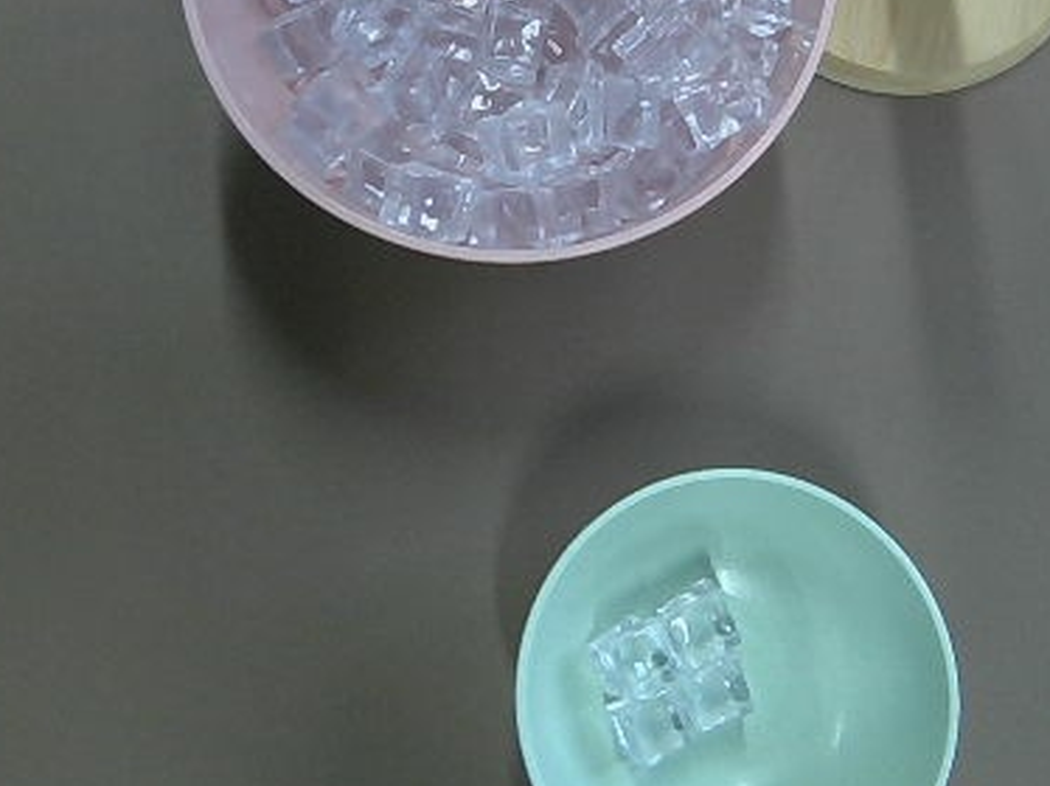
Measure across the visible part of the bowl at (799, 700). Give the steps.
Real span: about 13.9 cm
Opposite edges: (517, 700), (958, 700)
Span in pixels = 958 - 517 = 441 px
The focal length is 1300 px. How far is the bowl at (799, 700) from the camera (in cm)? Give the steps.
Depth = focal length * real span / span in pixels = 1300 * 13.9 / 441 = 41.0 cm
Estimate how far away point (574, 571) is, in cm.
41.8
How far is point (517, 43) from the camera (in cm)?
44.1
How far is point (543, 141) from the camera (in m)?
0.419
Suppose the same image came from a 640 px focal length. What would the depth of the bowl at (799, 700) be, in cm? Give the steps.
Depth = focal length * real span / span in pixels = 640 * 13.9 / 441 = 20.2 cm
